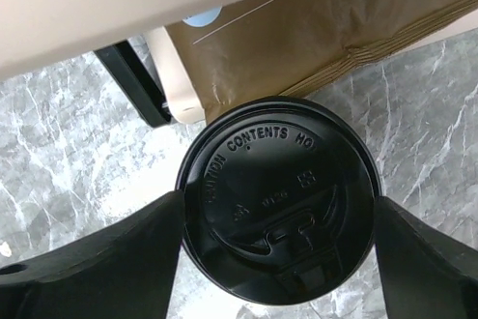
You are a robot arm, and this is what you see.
1. Say how far the tool tip is from the black lid at [279, 179]. [centimetres] Round it.
roughly 1 centimetre
